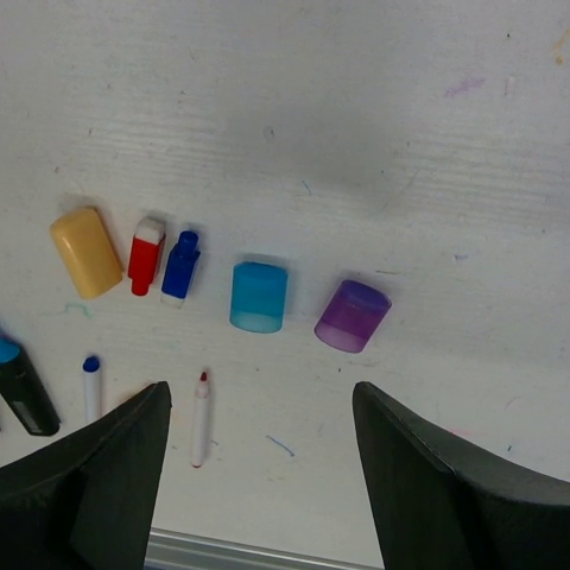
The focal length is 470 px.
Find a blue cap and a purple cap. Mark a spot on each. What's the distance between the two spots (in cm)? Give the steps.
Blue cap: pixel (259, 285), depth ≈ 21.8 cm
Purple cap: pixel (356, 309), depth ≈ 21.5 cm
Offset across the image ≈ 4.6 cm
Depth offset = 21.8 - 21.5 = 0.3 cm
Straight-line distance = sqrt(offset across the image^2 + depth offset^2) = sqrt(4.6^2 + 0.3^2) = 4.6 cm
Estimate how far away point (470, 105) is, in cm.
17.1
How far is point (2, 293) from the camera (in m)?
0.262
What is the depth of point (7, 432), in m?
0.342
